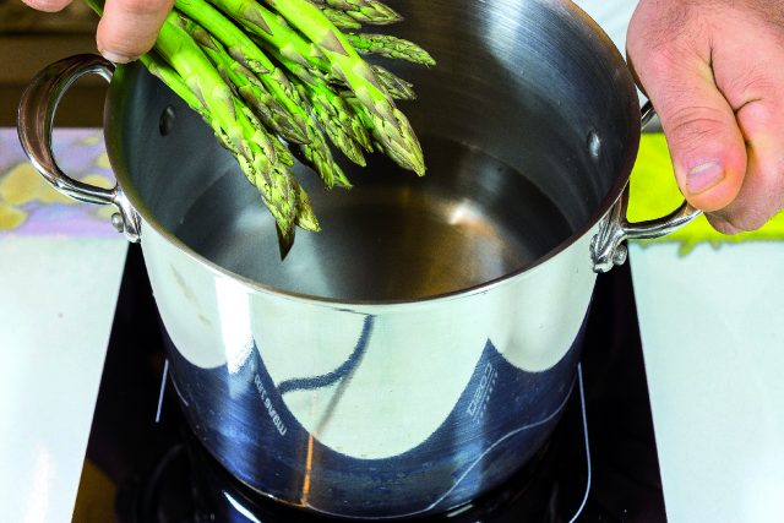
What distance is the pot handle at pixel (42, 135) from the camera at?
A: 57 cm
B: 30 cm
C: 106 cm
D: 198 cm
A
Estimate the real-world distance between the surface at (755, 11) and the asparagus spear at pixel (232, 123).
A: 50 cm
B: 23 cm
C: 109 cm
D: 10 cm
B
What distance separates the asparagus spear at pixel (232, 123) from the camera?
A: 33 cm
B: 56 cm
B
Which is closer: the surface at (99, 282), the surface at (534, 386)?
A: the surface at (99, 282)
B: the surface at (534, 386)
B
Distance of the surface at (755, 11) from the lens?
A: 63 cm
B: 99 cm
A
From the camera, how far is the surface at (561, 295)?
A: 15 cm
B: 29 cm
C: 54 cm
C
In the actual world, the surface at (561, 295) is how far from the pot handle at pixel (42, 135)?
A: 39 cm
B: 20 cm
B
